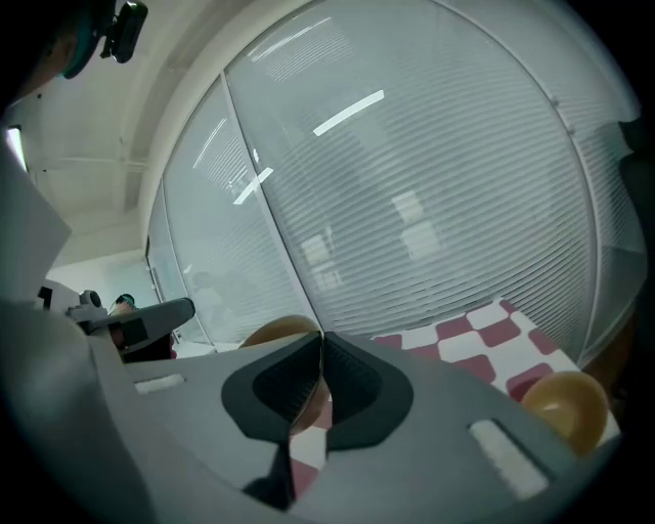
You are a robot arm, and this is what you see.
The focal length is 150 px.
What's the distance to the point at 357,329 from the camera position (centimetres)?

roughly 45.3 centimetres

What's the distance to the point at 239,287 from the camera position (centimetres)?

roughly 62.0 centimetres

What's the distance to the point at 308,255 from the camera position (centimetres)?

roughly 46.9 centimetres

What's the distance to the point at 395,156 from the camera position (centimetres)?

roughly 32.5 centimetres

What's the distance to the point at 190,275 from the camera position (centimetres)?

roughly 81.1 centimetres

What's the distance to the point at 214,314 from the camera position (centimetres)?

roughly 77.3 centimetres

